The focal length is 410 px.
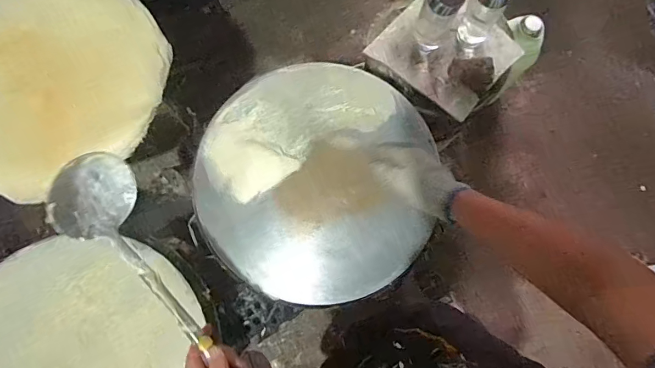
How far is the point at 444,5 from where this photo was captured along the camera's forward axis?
0.870m

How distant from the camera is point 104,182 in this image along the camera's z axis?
1.548 feet

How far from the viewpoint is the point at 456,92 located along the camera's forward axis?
3.371ft

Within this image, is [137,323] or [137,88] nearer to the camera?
[137,323]

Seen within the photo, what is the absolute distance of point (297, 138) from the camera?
668 millimetres

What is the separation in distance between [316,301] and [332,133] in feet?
0.878

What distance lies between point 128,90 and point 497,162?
3.951 feet

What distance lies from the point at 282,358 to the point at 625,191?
1.450 m

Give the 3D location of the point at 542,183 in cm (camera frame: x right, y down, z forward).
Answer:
(79.0, -0.3, 151.5)

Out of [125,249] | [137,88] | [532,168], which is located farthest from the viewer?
[532,168]

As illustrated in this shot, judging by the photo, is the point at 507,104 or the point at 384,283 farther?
the point at 507,104

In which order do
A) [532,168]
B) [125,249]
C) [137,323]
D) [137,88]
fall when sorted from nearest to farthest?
[125,249]
[137,323]
[137,88]
[532,168]

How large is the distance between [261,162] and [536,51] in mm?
1032

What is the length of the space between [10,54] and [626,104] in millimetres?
1916

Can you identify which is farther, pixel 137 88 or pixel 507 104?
pixel 507 104

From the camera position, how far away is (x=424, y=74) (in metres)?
1.044

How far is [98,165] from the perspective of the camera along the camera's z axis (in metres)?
0.459

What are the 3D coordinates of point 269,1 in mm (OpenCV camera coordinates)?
(-240, -754, 1708)

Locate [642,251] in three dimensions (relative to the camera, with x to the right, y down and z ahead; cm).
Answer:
(120.0, 25.7, 157.4)

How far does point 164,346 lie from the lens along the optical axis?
0.617 m

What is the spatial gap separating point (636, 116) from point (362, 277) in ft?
5.039

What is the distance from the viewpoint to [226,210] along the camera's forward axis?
2.098 feet

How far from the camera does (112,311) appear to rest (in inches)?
24.03
